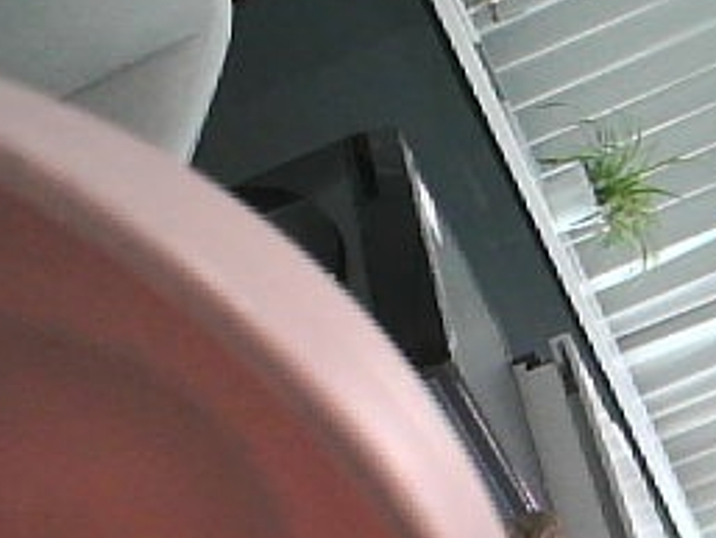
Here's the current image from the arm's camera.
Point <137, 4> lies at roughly 1063mm from the camera.
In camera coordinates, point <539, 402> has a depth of 2354mm.
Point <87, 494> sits 148mm from the camera.
